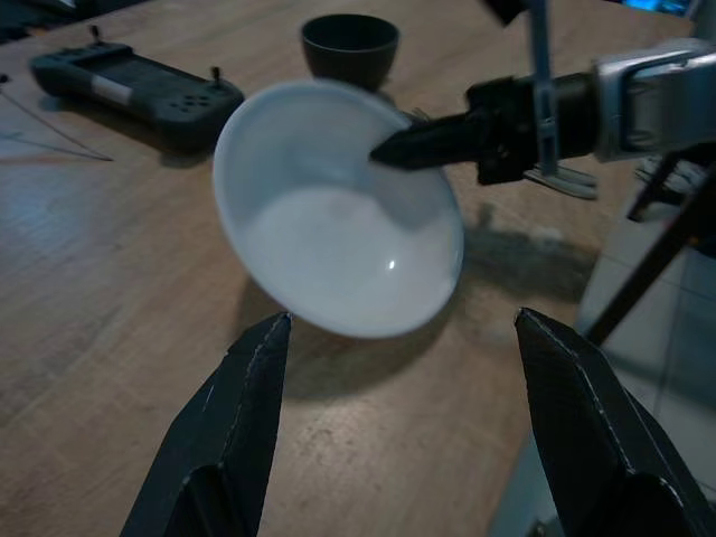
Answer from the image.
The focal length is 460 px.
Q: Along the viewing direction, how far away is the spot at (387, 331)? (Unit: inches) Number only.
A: 9.7
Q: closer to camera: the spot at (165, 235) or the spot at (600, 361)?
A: spot at (600, 361)
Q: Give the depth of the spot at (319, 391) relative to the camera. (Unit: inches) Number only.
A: 9.7
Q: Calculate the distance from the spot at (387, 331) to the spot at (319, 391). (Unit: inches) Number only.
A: 1.9
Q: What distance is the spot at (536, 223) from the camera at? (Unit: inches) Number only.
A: 13.9
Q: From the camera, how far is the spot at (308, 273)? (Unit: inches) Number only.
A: 10.5
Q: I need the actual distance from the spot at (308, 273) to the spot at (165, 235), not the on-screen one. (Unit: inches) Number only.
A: 4.9
